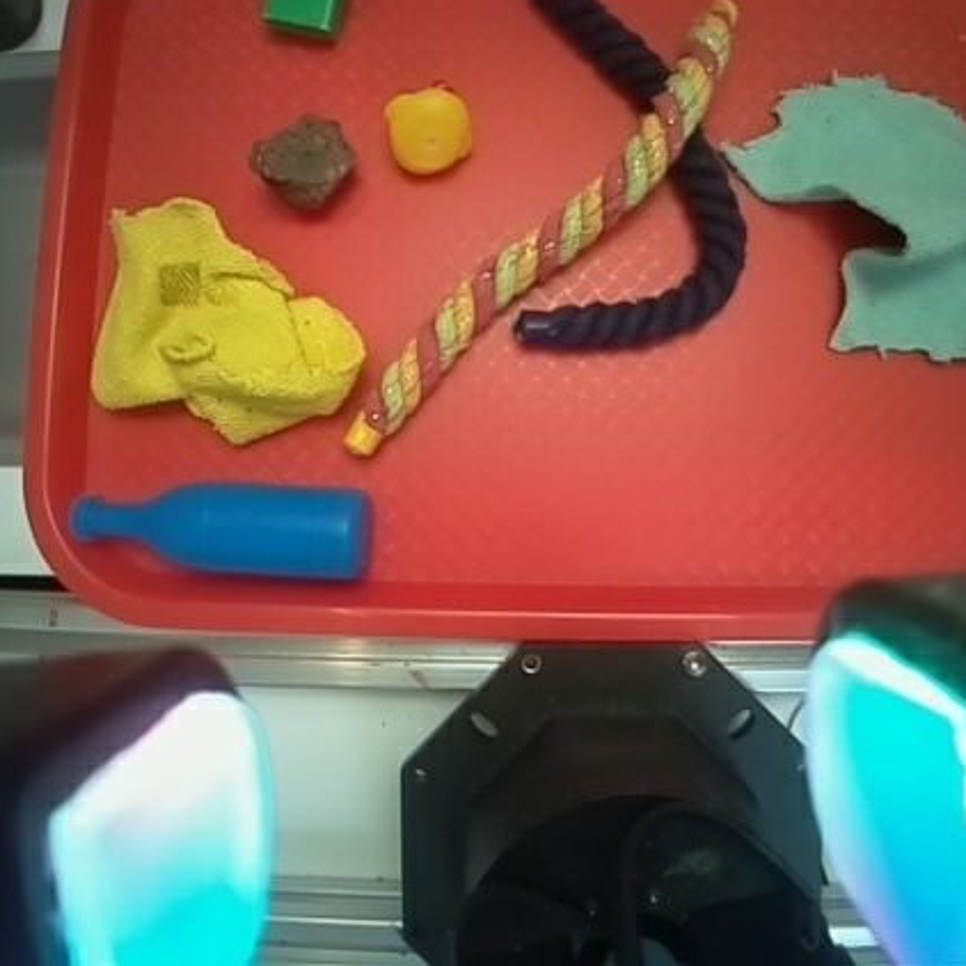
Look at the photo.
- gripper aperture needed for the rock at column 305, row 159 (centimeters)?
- Just about 3 cm.
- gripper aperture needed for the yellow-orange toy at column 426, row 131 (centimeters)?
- Just about 3 cm.
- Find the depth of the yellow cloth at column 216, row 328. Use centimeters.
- Around 26 cm.
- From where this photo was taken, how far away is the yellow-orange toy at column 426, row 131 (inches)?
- Approximately 11 in.
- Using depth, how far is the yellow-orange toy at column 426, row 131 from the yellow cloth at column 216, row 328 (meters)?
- Looks like 0.10 m.
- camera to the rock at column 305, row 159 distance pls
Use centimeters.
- It's roughly 27 cm from the lens.
